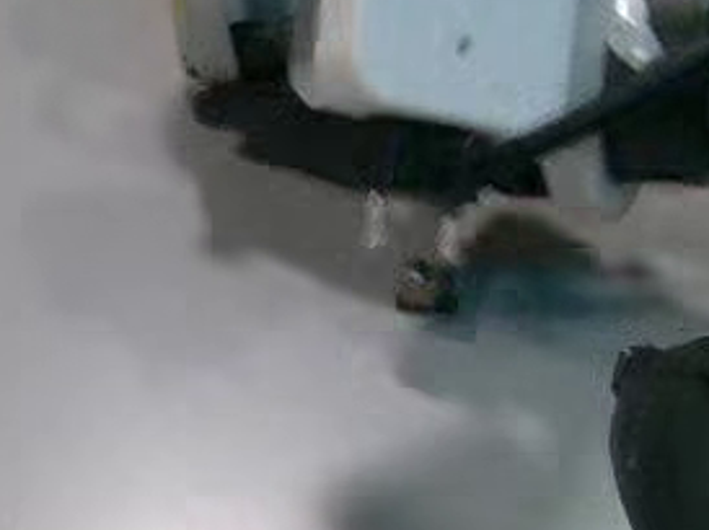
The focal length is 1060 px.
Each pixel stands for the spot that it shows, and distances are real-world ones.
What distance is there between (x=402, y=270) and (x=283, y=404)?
5.1 cm

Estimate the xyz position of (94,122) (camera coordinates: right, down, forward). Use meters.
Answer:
(-0.082, -0.044, 0.325)

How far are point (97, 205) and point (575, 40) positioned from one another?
150mm

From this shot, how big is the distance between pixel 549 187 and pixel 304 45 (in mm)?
68

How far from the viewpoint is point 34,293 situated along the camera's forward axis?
266 millimetres

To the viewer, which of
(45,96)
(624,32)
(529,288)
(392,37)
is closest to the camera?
(392,37)

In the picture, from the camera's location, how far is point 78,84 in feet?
1.124

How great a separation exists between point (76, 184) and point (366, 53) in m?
0.154

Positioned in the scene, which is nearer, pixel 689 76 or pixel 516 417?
pixel 689 76

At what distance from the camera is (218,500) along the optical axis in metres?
0.221

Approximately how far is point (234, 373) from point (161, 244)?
0.052m

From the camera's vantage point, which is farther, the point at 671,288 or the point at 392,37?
the point at 671,288

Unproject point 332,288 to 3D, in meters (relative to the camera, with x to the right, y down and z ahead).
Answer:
(-0.006, 0.006, 0.270)

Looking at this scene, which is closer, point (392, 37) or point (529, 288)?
point (392, 37)

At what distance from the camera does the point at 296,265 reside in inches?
10.89

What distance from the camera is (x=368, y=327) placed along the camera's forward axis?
0.855ft

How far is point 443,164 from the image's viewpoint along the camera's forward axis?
0.202 metres

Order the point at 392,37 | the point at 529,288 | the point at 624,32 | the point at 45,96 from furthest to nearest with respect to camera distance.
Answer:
the point at 45,96, the point at 529,288, the point at 624,32, the point at 392,37

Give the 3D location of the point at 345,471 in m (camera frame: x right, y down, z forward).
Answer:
(-0.002, 0.045, 0.228)

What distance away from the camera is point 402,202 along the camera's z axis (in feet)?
0.760

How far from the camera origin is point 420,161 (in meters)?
0.205

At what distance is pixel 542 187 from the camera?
231 millimetres

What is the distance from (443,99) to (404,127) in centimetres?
2.3
